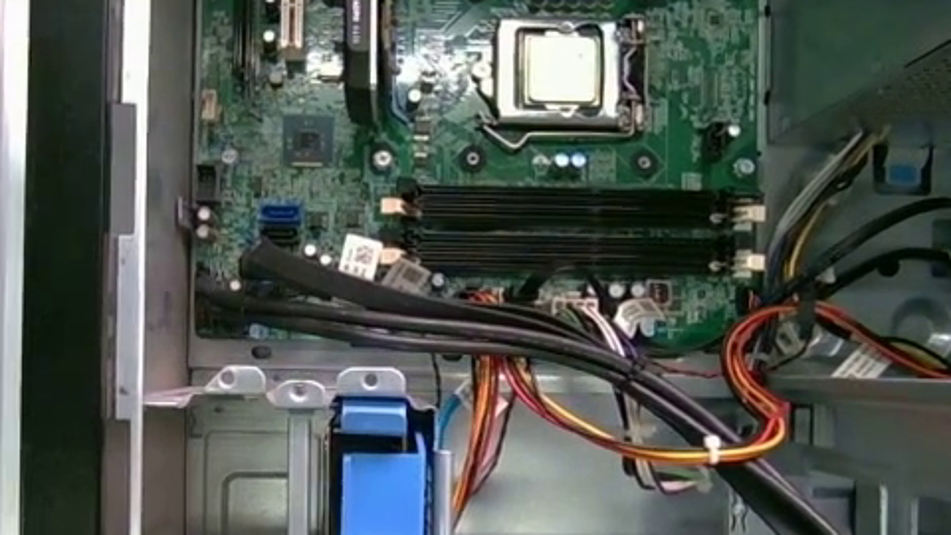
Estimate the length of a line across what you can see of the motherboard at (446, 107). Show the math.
Physical size ≈ 24.2 cm
Endpoints: (197, 103), (755, 113)
Apparent size = √((755 - 197)² + (113 - 103)²) = 558 px
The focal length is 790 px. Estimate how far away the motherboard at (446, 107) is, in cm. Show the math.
Depth = focal length × physical size / apparent size = 790 × 24.2 / 558 = 34.3 cm
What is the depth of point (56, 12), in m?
0.18
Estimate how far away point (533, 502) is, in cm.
35.3
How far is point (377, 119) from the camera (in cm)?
31.0
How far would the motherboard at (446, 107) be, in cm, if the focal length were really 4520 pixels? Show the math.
Depth = focal length × physical size / apparent size = 4520 × 24.2 / 558 = 196.0 cm
